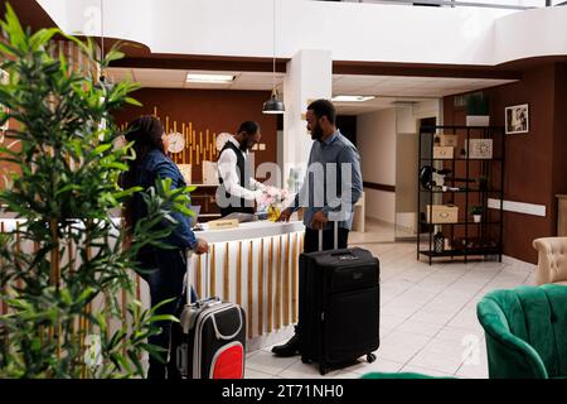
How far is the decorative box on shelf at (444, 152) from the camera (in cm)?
833.6
